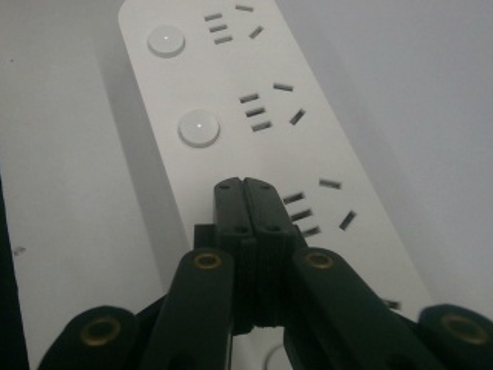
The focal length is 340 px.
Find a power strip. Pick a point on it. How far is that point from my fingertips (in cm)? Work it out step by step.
Where the fingertips would meet: pixel (230, 204), depth ≈ 11.2 cm
Power strip: pixel (241, 116), depth ≈ 12.7 cm
Ahead = object depth - fingertip depth = 12.7 - 11.2 = 1.5 cm
Right of the fingertips ≈ 0.5 cm
Down from the fingertips ≈ -3.2 cm
Total distance = sqrt(ahead^2 + right^2 + down^2) = sqrt(1.5^2 + 0.5^2 + (-3.2)^2) = 3.6 cm
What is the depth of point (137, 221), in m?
0.146
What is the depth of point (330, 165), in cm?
12.0
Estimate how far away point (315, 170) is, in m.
0.120
